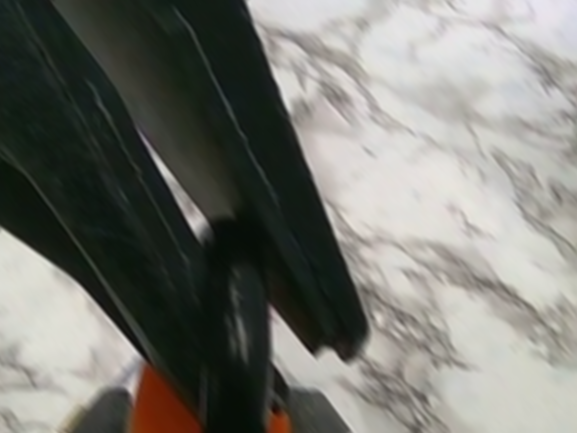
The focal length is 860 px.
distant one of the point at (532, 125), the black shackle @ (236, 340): The point at (532, 125).
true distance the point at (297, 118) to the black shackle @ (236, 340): 19 inches.
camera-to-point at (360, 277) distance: 19 inches.
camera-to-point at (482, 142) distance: 22 inches.
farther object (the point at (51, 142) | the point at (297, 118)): The point at (297, 118).
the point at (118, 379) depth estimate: 17 inches.
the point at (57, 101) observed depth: 3 inches.
